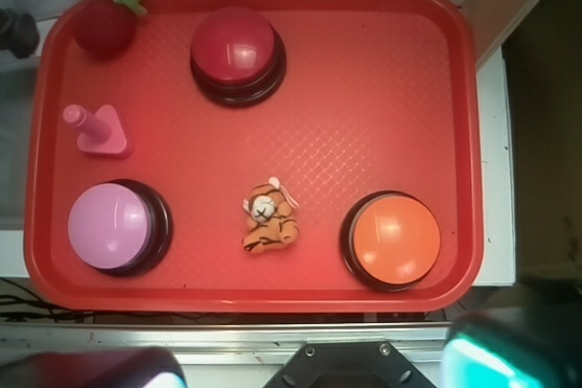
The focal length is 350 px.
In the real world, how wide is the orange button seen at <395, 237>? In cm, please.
7.1 cm.
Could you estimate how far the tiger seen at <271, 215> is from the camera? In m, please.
0.283 m.
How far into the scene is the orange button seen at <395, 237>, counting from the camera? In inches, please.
10.9 in.
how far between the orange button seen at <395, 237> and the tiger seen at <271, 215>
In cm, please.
10.2 cm.
